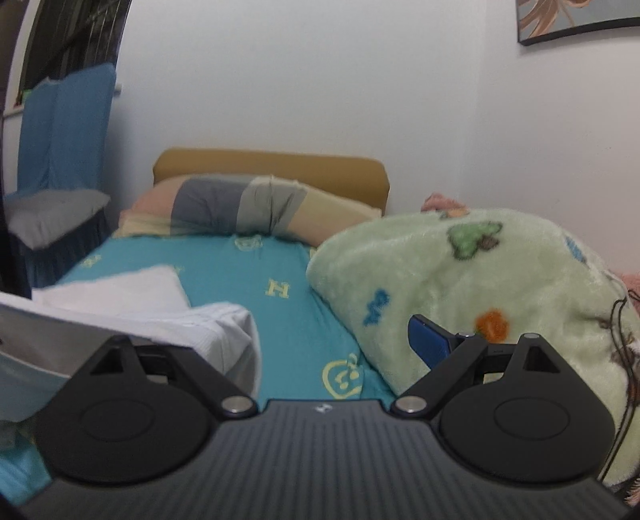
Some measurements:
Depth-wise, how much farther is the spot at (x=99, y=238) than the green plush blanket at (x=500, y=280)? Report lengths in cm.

56.1

